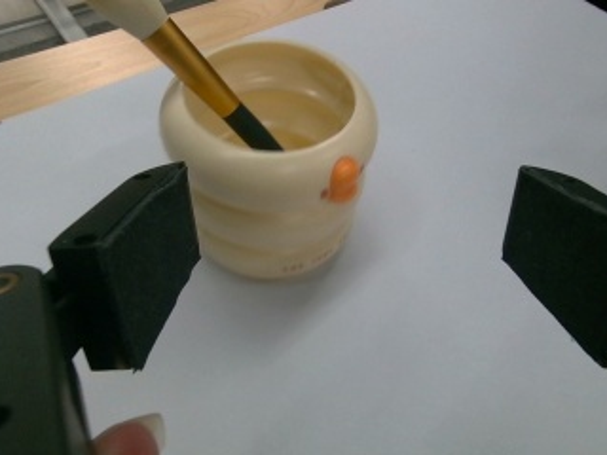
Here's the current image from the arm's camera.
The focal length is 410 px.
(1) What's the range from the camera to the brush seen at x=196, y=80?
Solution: around 17.0 centimeters
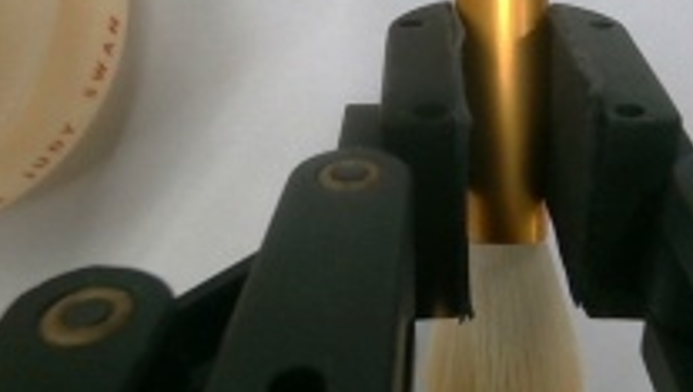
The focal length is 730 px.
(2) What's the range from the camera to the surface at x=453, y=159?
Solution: around 8.4 centimeters
